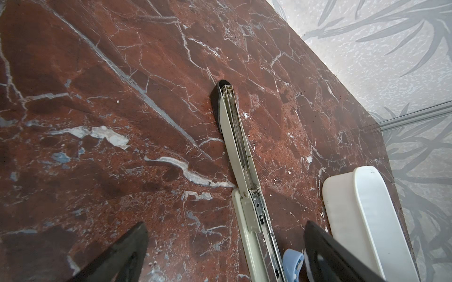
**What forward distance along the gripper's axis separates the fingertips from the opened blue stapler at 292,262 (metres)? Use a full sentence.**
To be level with the opened blue stapler at 292,262, the gripper must still advance 0.042 m.

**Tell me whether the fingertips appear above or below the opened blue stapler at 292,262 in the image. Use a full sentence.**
In the image, the fingertips are above the opened blue stapler at 292,262.

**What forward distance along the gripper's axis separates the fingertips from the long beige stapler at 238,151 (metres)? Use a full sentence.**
To be level with the long beige stapler at 238,151, the gripper must still advance 0.111 m.

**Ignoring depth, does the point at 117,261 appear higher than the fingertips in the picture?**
No.

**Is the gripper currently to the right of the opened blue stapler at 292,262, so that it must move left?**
No

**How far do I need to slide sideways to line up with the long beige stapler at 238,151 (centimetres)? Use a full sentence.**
The sideways correction needed to align the end effector with the long beige stapler at 238,151 is 1.9 cm right.

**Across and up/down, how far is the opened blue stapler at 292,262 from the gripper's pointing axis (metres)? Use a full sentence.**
Aligning the claw with the opened blue stapler at 292,262 in the gripper's frame takes 0.079 m right and 0.113 m down.

